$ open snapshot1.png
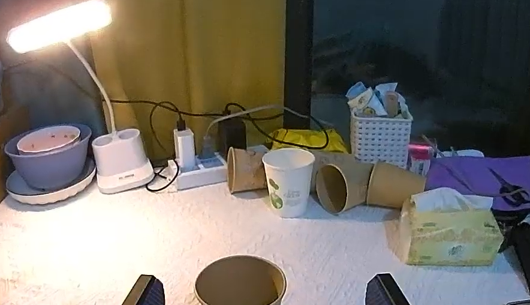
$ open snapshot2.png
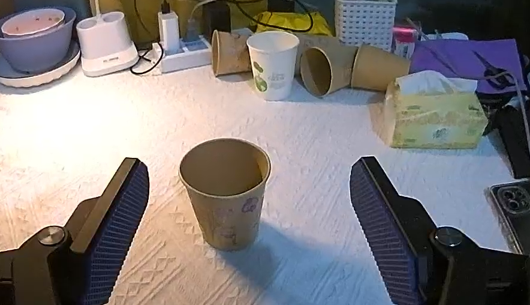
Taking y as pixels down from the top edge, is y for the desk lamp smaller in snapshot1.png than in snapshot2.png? No.
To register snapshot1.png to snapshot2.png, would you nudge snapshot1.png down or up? Up.
